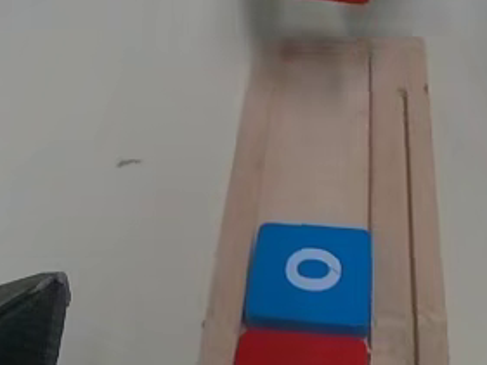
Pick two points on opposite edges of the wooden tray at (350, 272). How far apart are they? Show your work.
Real size ≈ 5.9 cm
Opposite edges: (214, 272), (441, 272)
Size in pixels = 441 - 214 = 227 px
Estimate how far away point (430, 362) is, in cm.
15.9
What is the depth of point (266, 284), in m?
0.171
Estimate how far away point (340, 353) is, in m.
0.157
